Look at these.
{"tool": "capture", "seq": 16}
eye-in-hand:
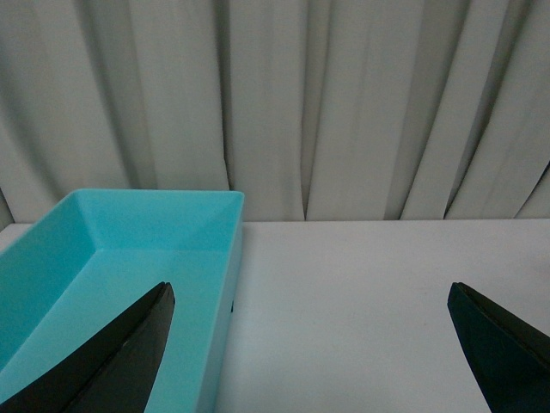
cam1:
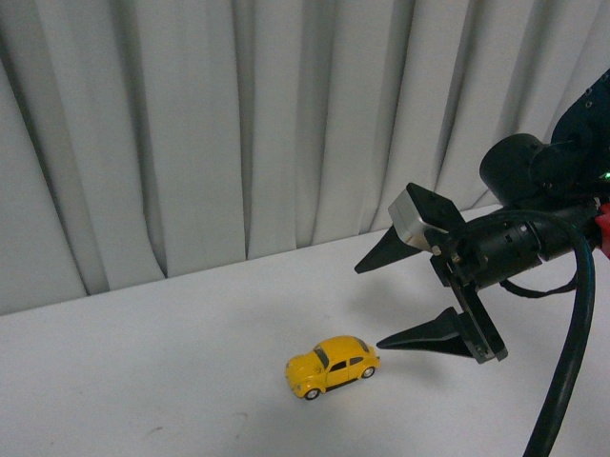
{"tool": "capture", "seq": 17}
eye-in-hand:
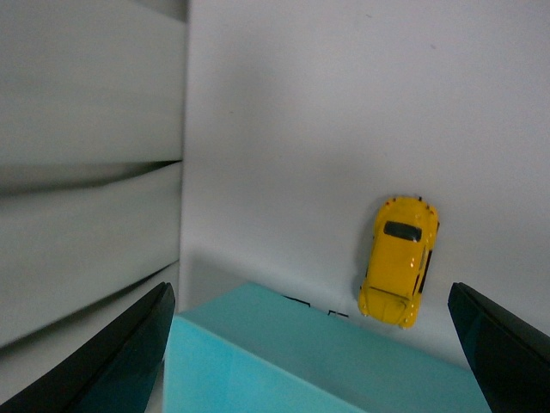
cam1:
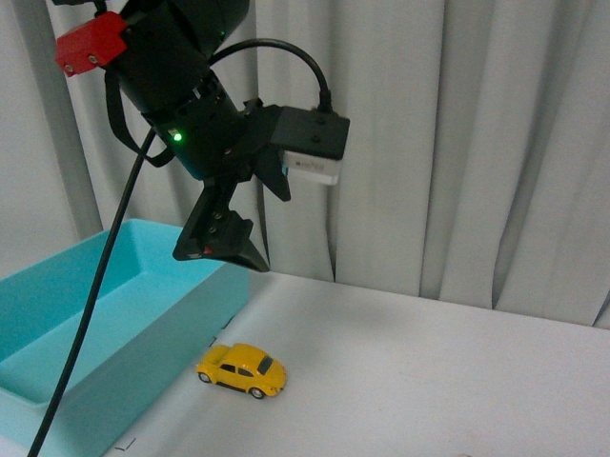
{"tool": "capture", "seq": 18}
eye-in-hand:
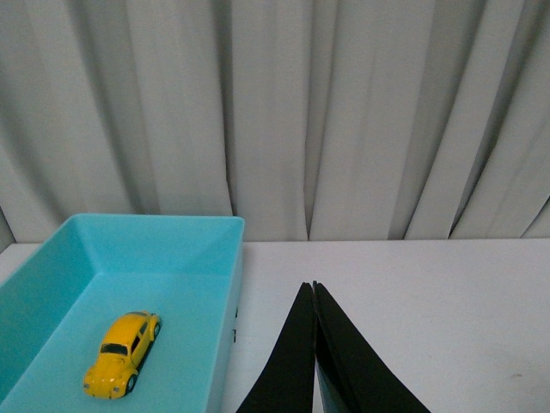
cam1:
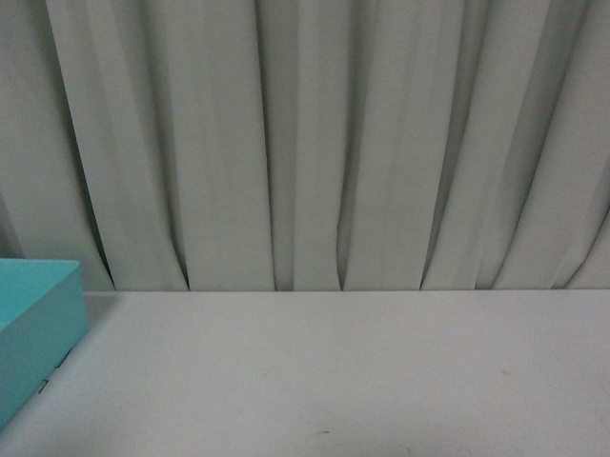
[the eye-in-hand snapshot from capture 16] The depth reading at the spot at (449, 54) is 44.4 centimeters.
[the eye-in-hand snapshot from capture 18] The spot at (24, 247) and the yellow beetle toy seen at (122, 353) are 33.8 centimeters apart.
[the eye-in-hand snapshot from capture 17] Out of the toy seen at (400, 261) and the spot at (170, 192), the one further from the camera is the spot at (170, 192).
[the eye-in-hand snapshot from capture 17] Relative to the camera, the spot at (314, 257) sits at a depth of 31.6 centimeters.
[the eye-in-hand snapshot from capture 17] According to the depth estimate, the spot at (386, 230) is 25.0 centimeters from the camera.
